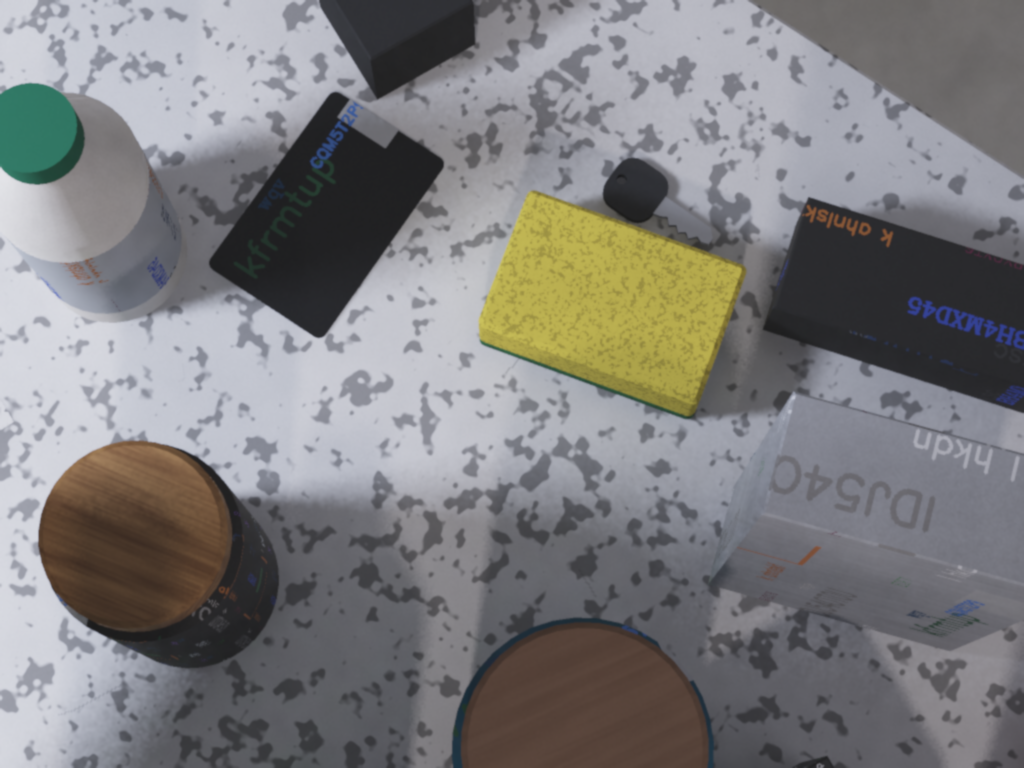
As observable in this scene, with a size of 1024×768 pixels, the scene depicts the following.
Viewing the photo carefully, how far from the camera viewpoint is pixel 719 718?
0.787 metres

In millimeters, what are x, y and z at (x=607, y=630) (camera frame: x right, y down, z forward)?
(29, 75, 655)

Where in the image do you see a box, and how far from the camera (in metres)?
[878, 525], 0.623 metres

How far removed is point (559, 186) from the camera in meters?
0.830

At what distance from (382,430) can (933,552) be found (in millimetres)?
257

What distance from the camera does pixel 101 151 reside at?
0.704 meters

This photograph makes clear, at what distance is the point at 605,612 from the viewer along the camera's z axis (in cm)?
79.6

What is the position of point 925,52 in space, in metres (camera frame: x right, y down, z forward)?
(0.339, -0.272, 1.753)

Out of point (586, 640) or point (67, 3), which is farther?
point (67, 3)

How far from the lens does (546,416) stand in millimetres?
811

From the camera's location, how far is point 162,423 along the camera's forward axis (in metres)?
0.810

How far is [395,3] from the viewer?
2.618 feet

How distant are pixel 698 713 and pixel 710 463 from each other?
17.4 cm

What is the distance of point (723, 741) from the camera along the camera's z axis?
30.94 inches

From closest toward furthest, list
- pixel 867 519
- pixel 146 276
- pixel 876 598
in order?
pixel 867 519
pixel 876 598
pixel 146 276

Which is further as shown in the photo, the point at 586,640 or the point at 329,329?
the point at 329,329

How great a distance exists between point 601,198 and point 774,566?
18.5cm

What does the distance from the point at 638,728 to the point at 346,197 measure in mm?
272

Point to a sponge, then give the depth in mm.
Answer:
[610,304], 787 mm
